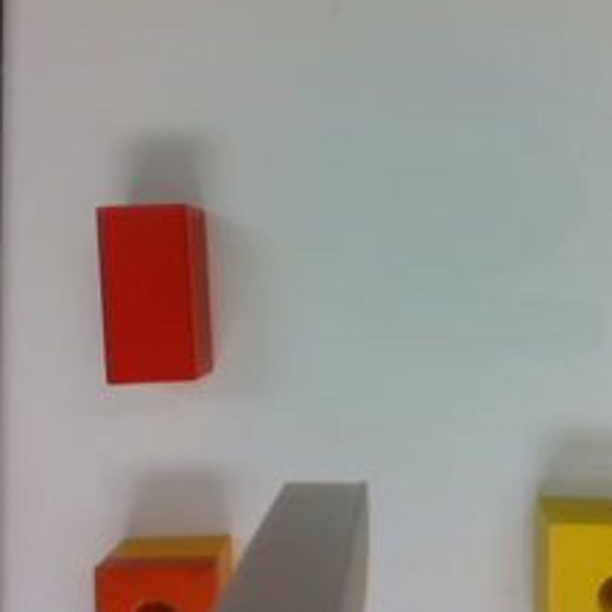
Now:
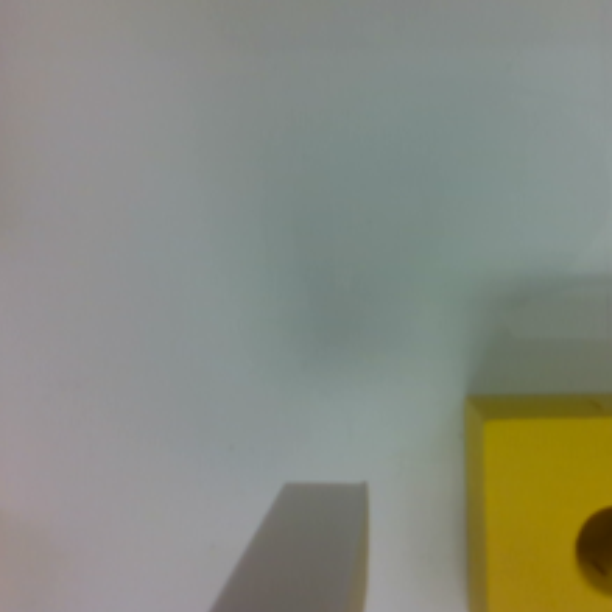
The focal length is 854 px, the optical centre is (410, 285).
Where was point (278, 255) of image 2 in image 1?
[429, 410]
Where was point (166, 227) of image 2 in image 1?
[366, 391]
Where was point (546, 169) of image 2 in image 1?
[590, 364]
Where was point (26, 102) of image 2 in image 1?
[290, 317]
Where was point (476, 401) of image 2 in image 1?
[543, 502]
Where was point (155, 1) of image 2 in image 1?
[365, 261]
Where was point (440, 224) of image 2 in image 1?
[525, 395]
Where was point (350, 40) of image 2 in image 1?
[476, 286]
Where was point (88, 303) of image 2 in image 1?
[320, 433]
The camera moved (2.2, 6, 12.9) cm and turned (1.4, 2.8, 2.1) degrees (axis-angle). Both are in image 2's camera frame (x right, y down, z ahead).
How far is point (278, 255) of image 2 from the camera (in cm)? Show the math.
Match in image 1: (429, 410)
Lens distortion: small
Without the rotation = (429, 410) rotated by (-1.4, -2.8, -2.1) degrees = (392, 431)
Shift in y = 431 - 255 = 176 px
Pixels from centre = 431 - 285 = 146 px
Depth = (focal length * move down - pixels from centre * move ahead) / shift = (854 * 6 - 146 * 12.9) / 176 = (5124 - 1883.4) / 176 = 3240.6 / 176 = 18.4 cm
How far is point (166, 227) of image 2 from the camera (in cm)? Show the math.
Match in image 1: (366, 391)
Lens distortion: small
Without the rotation = (366, 391) rotated by (-1.4, -2.8, -2.1) degrees = (328, 415)
Shift in y = 415 - 227 = 188 px
Pixels from centre = 415 - 285 = 130 px
Depth = (focal length * move down - pixels from centre * move ahead) / shift = (854 * 6 - 130 * 12.9) / 188 = (5124 - 1677) / 188 = 3447 / 188 = 18.3 cm
